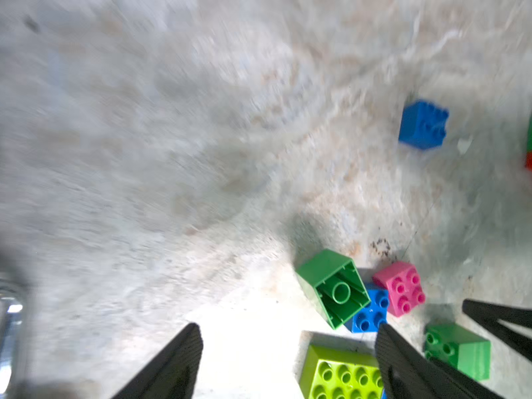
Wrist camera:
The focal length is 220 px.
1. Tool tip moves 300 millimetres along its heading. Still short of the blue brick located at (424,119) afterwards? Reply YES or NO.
NO.
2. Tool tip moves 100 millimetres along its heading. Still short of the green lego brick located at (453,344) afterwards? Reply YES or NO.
NO.
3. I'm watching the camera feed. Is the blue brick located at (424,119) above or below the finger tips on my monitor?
Above.
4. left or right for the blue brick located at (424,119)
Right.
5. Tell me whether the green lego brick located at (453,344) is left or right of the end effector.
Right.
